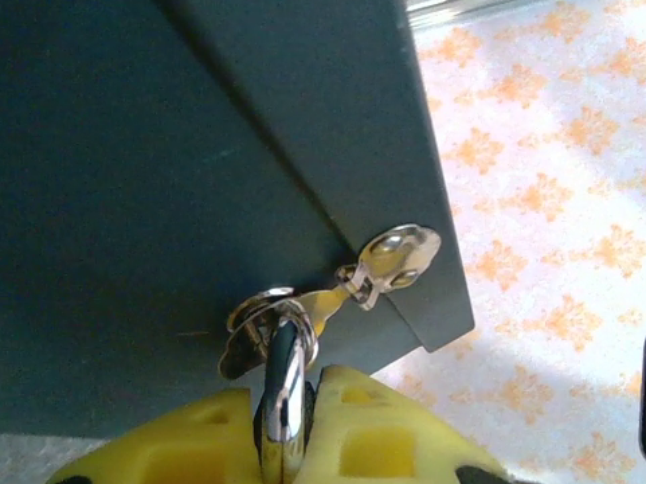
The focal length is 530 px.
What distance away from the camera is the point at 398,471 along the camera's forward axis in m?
0.07

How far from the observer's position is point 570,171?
2.051 feet

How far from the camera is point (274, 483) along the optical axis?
67mm

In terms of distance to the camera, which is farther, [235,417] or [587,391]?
[587,391]

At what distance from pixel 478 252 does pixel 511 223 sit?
0.05 m

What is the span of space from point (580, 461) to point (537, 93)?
41.2 cm

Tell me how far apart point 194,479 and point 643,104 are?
0.69 meters

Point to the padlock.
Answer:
[284,358]

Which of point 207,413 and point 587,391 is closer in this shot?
point 207,413

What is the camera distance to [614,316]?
1.933ft

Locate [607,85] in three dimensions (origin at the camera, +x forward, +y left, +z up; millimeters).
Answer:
(629, -330, 183)

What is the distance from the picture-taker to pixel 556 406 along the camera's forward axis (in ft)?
1.94

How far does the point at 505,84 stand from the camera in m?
0.66

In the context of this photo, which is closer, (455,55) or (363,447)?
(363,447)

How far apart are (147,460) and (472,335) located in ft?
1.96

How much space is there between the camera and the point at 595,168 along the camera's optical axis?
61.8cm

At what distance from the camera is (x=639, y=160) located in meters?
0.61

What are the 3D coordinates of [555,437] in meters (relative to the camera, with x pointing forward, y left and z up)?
(0.585, -0.243, -0.205)
